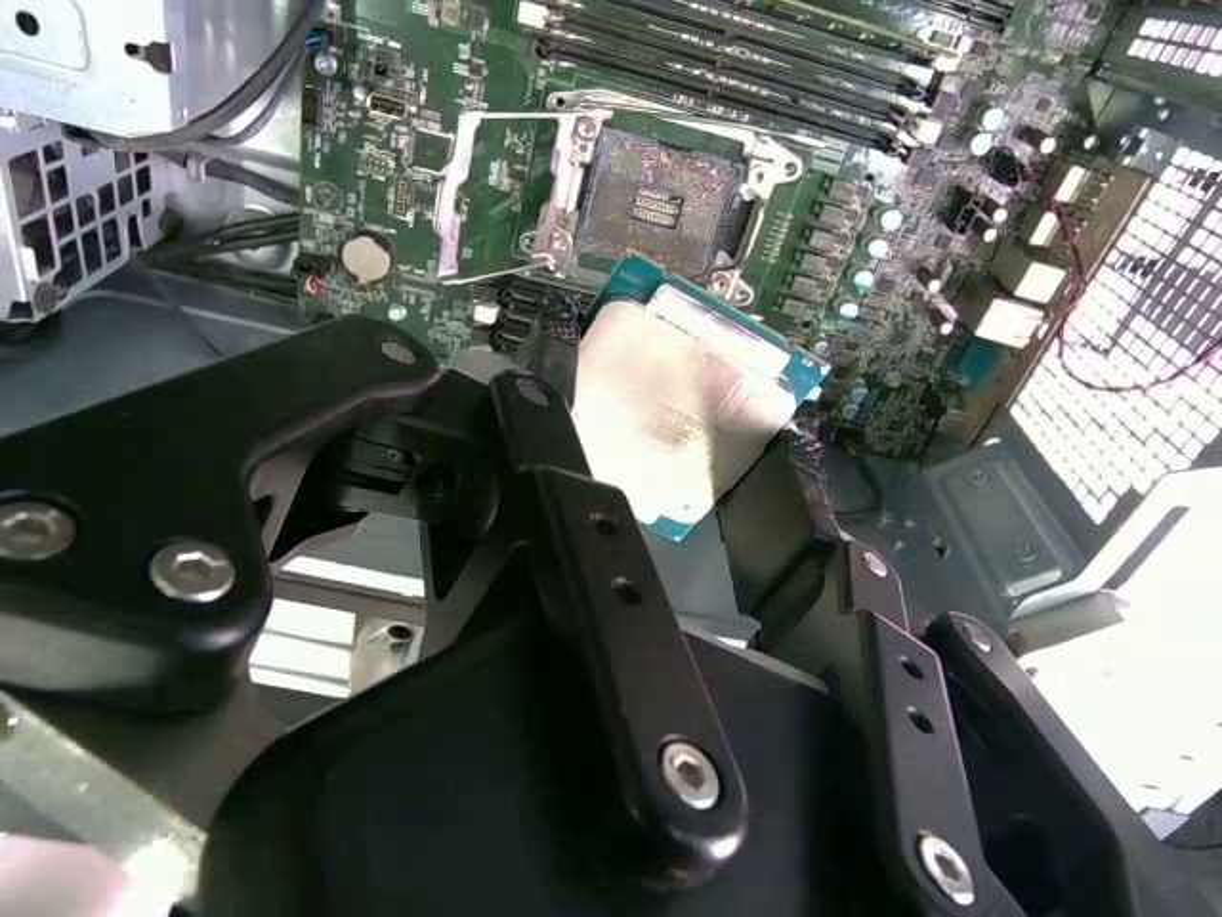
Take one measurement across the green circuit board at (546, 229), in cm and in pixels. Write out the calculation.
True size ≈ 27.4 cm
Endpoints: (302, 229), (963, 229)
Apparent size = 963 − 302 = 661 px
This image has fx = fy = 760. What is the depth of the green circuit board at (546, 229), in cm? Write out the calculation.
Depth = focal length × true size / apparent size = 760 × 27.4 / 661 = 31.5 cm
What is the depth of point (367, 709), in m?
0.063
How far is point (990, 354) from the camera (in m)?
0.330
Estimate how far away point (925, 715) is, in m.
0.084
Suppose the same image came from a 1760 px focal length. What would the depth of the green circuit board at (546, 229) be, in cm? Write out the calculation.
Depth = focal length × true size / apparent size = 1760 × 27.4 / 661 = 73.0 cm
